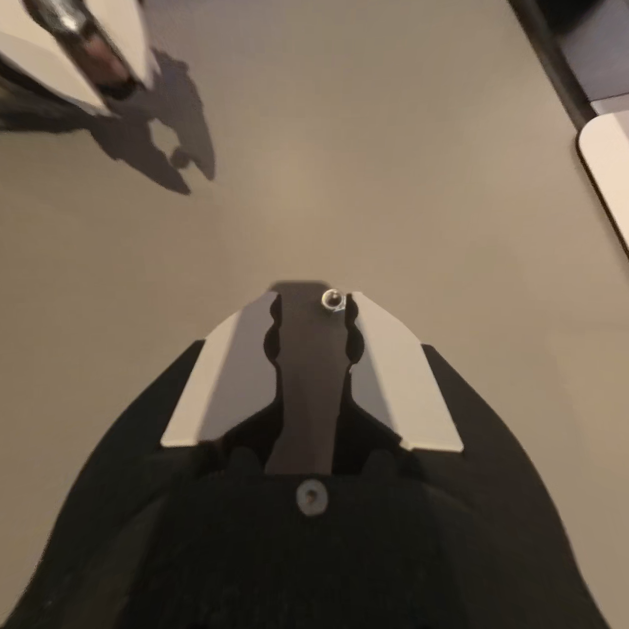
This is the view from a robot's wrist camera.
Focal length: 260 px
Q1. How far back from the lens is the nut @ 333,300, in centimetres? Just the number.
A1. 18.8

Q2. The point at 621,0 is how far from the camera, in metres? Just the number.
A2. 0.238

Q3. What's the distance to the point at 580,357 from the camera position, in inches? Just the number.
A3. 6.9

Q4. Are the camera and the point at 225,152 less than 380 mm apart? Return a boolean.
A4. True

